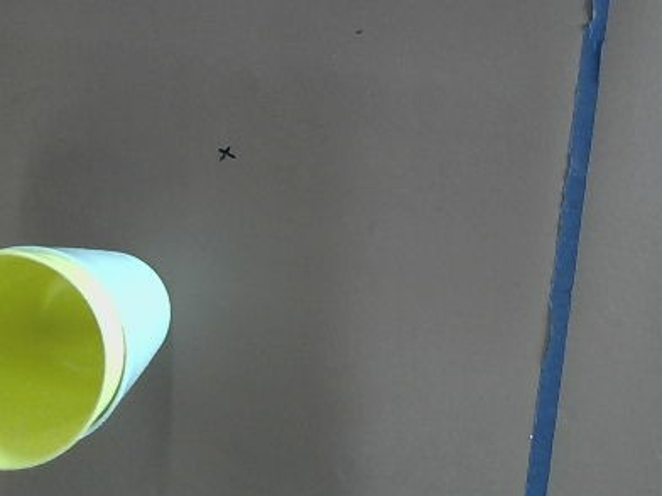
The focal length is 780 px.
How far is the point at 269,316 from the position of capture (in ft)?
1.235

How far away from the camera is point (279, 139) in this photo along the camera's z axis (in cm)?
36.8

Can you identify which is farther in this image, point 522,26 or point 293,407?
point 293,407

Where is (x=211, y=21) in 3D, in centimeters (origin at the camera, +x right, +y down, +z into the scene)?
(-5.6, -10.6, 36.6)

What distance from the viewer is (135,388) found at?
0.387 m

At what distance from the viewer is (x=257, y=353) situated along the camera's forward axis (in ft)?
1.243

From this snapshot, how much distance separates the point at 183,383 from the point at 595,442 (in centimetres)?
19.7

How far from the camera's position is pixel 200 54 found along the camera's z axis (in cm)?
36.8

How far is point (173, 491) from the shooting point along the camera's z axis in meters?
0.389

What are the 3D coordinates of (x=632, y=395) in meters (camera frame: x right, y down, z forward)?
(0.141, 0.070, 0.362)

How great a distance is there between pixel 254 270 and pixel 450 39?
14.2 cm

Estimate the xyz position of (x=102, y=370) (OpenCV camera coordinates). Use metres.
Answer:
(-0.105, 0.056, 0.375)

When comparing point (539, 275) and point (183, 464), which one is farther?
point (183, 464)

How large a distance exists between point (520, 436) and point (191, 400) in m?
0.157

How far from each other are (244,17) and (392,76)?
0.075 metres

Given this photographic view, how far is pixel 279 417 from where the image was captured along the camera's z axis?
1.249 feet

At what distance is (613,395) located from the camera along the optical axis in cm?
36.3

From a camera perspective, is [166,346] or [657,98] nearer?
[657,98]

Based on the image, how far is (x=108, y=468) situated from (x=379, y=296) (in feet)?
0.507

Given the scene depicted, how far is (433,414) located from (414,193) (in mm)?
105

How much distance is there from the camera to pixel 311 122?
36.5 cm
